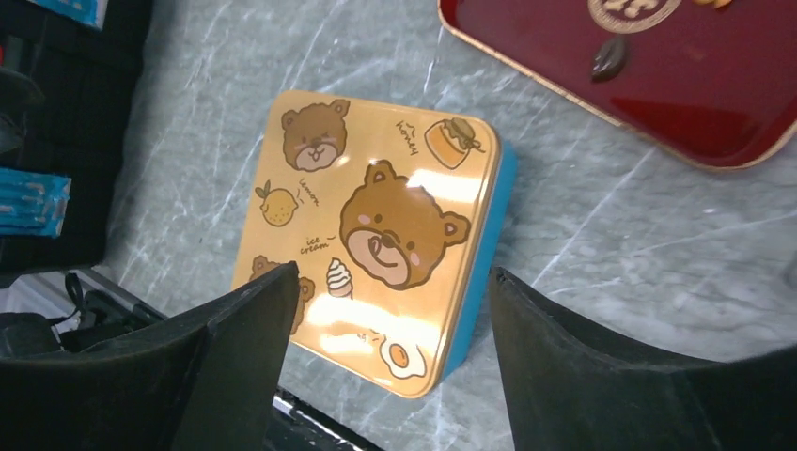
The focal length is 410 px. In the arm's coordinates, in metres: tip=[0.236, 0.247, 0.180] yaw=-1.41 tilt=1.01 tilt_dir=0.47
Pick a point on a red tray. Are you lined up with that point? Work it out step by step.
Red tray: pixel (701, 93)
Where the gripper would land if lowered vertically: (480, 265)
Gap right in the image ≈ 0.127 m
Gap up in the image ≈ 0.106 m
Image right, in the arm's axes = (cos(yaw), sin(yaw)) = (cos(-1.41), sin(-1.41)) = (0.160, -0.987)
Image up, in the arm's axes = (-sin(yaw), cos(yaw)) = (0.987, 0.160)
Move = gap right × image right + gap up × image up = 0.127 × (0.160, -0.987) + 0.106 × (0.987, 0.160) = (0.125, -0.108) m
New position = tip + move = (0.236, 0.247) + (0.125, -0.108) = (0.361, 0.139) m
Length of the move = √(0.125² + (-0.108)²) = 0.165 m
Lined up (within 0.02 m)? 0.165 ≥ 0.02, so no
